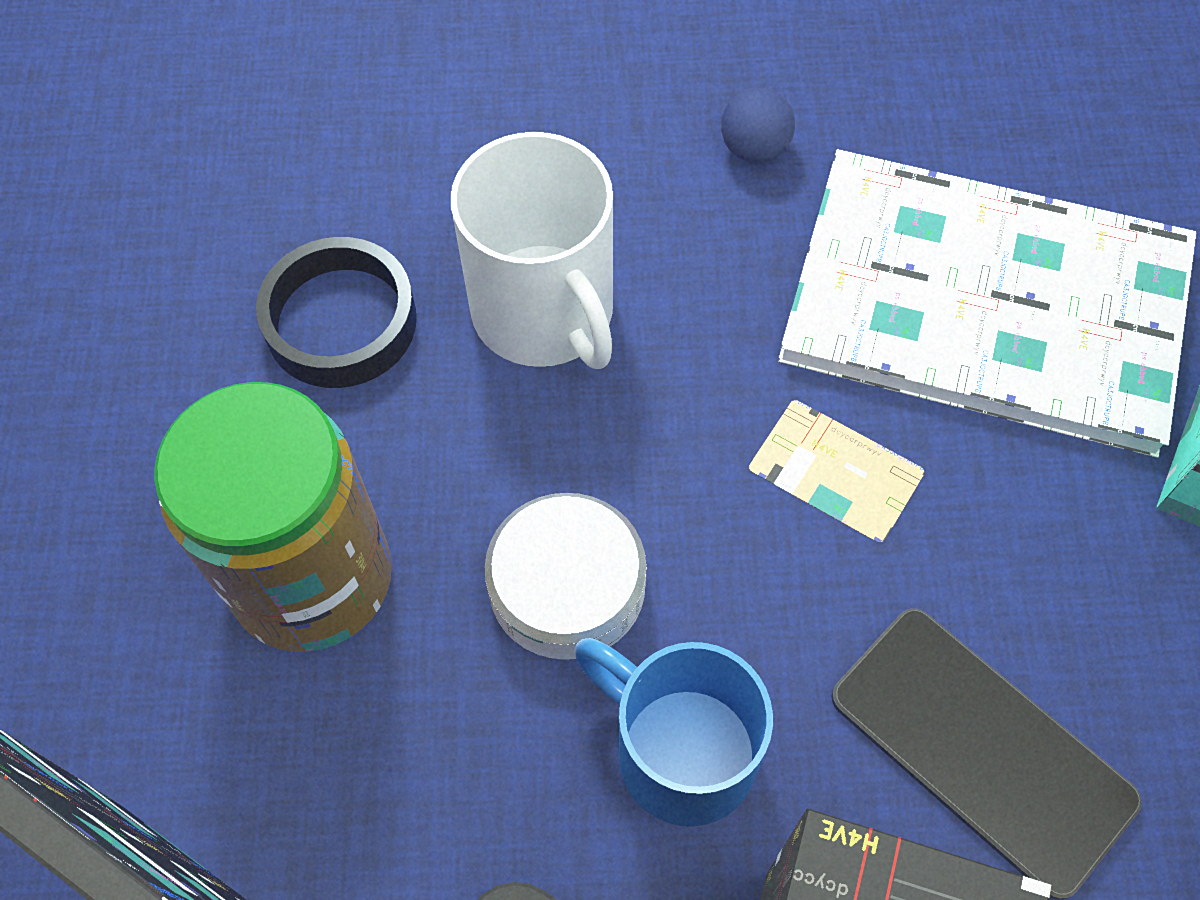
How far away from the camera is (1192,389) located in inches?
30.74

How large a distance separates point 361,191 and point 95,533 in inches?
10.59

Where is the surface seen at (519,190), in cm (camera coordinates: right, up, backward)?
(-4.7, 15.0, -77.4)

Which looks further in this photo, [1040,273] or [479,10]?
[479,10]

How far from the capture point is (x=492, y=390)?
786 millimetres

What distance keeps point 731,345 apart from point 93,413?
14.86 inches

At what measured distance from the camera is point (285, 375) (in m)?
0.792

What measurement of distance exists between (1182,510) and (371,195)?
51.8 centimetres

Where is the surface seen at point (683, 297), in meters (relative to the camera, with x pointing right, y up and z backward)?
(0.051, 0.093, -0.813)

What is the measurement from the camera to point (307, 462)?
60.3 centimetres

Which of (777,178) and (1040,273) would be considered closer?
(1040,273)

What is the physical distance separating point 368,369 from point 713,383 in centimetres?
20.2

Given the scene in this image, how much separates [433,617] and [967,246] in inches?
15.26

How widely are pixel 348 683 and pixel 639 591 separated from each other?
6.38 inches

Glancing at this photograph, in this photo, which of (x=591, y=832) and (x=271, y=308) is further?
(x=271, y=308)

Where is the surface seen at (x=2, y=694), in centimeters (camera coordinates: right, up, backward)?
(-31.6, -12.9, -70.7)

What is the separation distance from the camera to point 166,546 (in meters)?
0.744

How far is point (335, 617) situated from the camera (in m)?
0.682

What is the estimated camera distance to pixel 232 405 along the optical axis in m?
0.616

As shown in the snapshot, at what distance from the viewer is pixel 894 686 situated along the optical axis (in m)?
0.695

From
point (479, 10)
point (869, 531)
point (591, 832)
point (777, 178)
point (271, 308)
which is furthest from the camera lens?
point (479, 10)

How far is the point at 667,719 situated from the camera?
0.693 m

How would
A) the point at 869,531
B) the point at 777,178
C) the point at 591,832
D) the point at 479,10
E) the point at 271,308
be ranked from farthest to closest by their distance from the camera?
the point at 479,10 > the point at 777,178 > the point at 271,308 > the point at 869,531 > the point at 591,832
